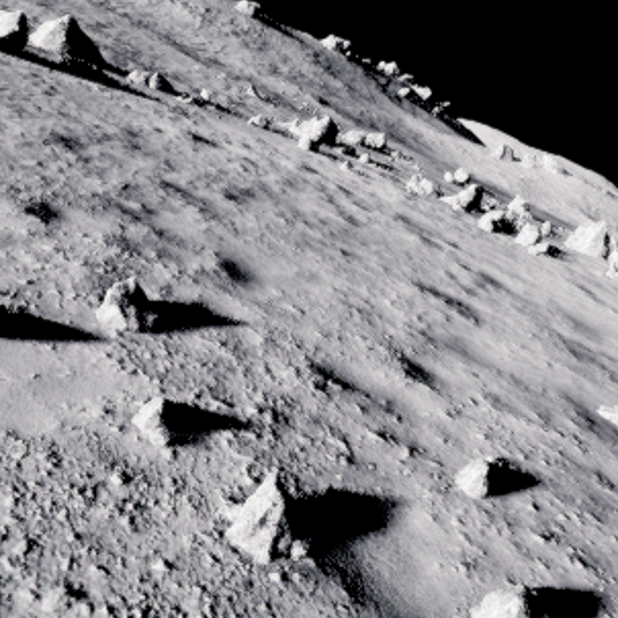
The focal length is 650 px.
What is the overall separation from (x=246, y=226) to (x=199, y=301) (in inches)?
137

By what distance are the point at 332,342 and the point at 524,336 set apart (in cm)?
344

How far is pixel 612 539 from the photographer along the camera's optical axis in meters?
4.34

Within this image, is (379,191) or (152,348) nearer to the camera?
(152,348)

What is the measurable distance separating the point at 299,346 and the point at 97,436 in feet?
7.62

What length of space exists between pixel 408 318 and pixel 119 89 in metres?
16.0

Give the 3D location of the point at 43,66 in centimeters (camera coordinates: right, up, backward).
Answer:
(-691, 661, -1893)

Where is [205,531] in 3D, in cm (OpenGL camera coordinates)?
(-46, -106, -342)

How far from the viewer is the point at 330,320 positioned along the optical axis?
6.86m

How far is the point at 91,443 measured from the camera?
3.84 metres

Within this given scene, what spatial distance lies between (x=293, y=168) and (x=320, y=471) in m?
13.8

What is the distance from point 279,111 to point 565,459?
37034 millimetres

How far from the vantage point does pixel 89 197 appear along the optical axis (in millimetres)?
8323

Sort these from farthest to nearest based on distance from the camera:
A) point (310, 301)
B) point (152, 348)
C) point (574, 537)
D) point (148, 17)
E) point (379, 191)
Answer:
point (148, 17) > point (379, 191) > point (310, 301) > point (152, 348) > point (574, 537)

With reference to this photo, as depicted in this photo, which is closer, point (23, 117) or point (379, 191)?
point (23, 117)

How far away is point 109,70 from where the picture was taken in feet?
81.3

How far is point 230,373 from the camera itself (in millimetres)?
5064

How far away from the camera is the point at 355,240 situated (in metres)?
10.9

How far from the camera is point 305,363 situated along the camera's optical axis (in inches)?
222

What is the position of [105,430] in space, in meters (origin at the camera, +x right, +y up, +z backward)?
(-1.07, -0.65, -3.98)

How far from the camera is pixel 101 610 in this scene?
113 inches

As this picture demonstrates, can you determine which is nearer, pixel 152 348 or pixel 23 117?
pixel 152 348

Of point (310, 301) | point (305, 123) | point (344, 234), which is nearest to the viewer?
point (310, 301)
